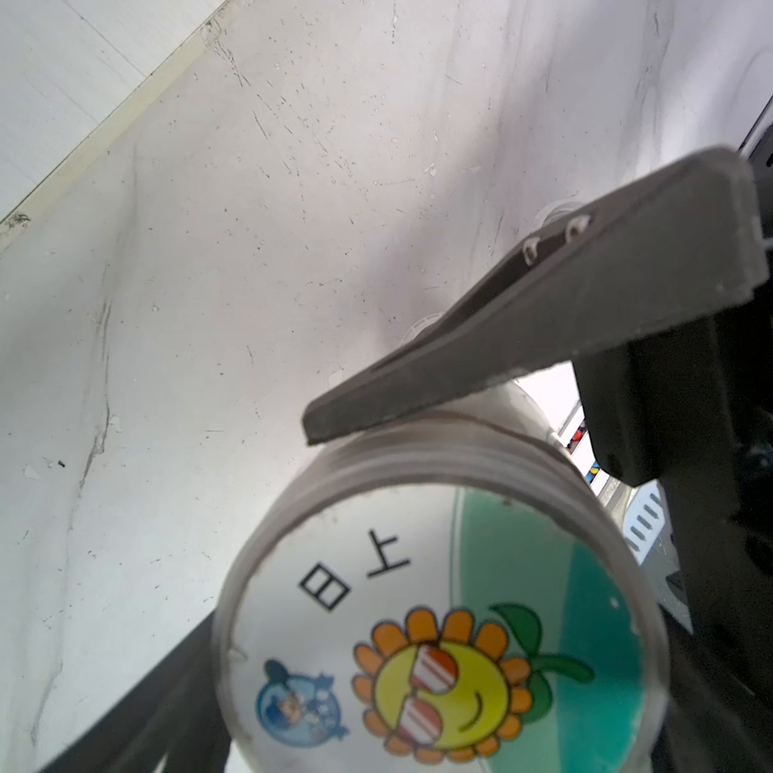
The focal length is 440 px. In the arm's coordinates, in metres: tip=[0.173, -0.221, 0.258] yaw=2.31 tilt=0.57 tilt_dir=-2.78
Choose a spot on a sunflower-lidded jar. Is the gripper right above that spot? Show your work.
Sunflower-lidded jar: at (440, 618)
Where the gripper would land: (441, 626)
Error right in the picture ≈ -0.005 m
Error up in the picture ≈ 0.011 m
Picture right, in the arm's axes = (cos(yaw), sin(yaw)) = (cos(2.31), sin(2.31)) = (-0.674, 0.739)
Picture up, in the arm's axes = (-sin(yaw), cos(yaw)) = (-0.739, -0.674)
Move = error right × picture right + error up × picture up = -0.005 × (-0.674, 0.739) + 0.011 × (-0.739, -0.674) = (-0.005, -0.011) m
Target = tip + move = (0.173, -0.221) + (-0.005, -0.011) = (0.168, -0.232) m
Distance to move = √((-0.005)² + (-0.011)²) = 0.012 m
Lined up (within 0.02 m)? 0.012 < 0.02, so yes
